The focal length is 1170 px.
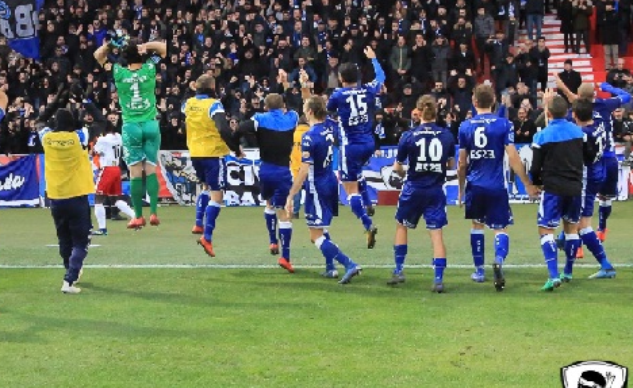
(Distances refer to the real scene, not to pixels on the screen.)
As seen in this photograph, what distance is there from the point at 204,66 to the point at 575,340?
21812 mm

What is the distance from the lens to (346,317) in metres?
11.3

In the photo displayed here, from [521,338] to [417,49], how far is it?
20.3 metres

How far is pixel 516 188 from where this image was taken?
27213mm

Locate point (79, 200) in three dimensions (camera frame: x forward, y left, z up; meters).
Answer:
(13.13, 2.68, -0.08)

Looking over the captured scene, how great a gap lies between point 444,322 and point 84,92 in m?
19.1

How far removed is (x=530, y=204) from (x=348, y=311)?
15.6m

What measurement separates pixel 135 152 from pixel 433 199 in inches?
206

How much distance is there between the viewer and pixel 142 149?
1655 centimetres

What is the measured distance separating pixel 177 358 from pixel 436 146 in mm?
4508

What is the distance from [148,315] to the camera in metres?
11.6

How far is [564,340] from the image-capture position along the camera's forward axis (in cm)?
1009

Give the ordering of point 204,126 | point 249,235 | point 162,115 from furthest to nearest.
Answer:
point 162,115
point 249,235
point 204,126

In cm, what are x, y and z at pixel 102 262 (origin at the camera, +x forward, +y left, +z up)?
(1598, 294, -95)

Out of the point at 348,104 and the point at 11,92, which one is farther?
the point at 11,92

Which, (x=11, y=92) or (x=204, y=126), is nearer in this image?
(x=204, y=126)

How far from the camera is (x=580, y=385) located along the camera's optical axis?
26.9 feet

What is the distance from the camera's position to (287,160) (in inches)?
582

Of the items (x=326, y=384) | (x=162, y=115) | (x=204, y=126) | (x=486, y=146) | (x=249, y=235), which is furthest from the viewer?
(x=162, y=115)

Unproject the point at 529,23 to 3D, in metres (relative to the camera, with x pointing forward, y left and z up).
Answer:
(32.14, -5.83, 4.66)

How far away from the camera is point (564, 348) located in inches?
384

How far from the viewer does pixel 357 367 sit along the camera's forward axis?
9117 millimetres

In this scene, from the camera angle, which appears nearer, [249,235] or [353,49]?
[249,235]
